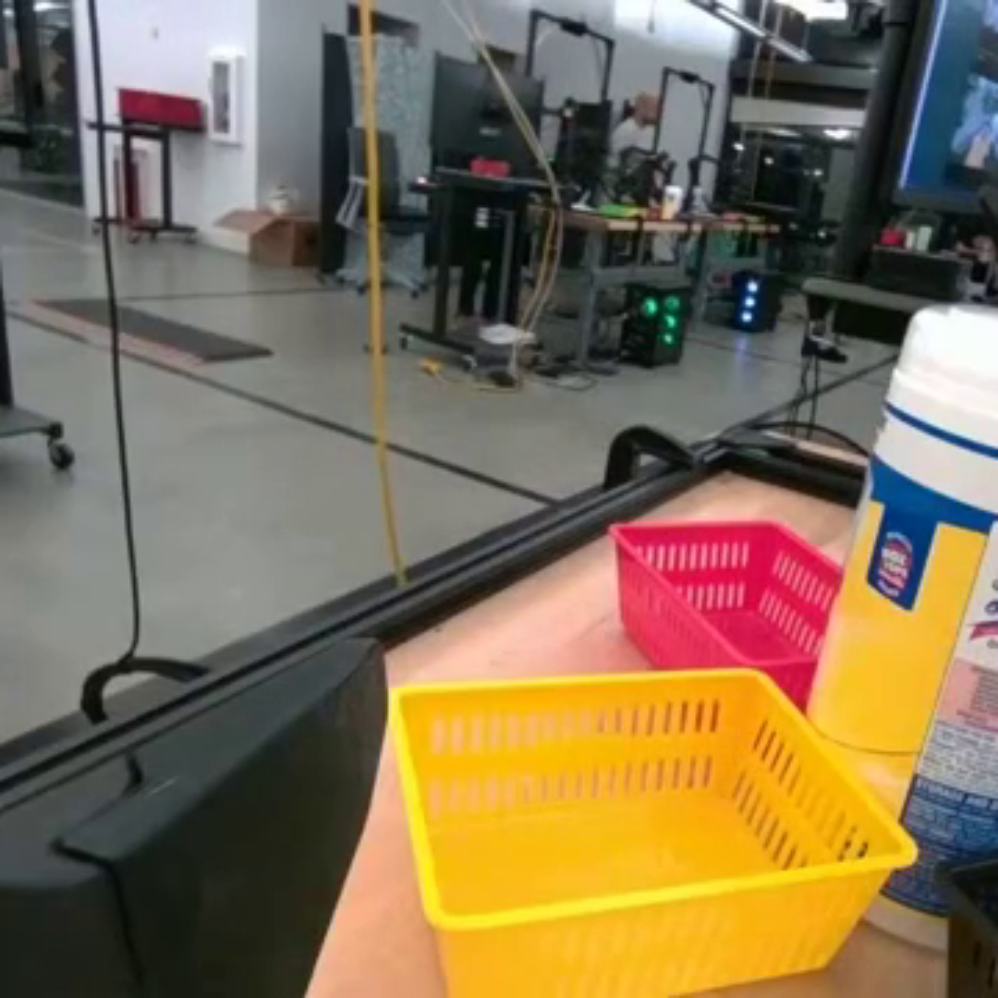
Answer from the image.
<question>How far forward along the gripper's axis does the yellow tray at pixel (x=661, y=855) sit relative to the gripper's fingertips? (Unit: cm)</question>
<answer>17.5 cm</answer>
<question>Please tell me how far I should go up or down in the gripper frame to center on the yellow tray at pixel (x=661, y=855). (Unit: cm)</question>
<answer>down: 18.2 cm</answer>
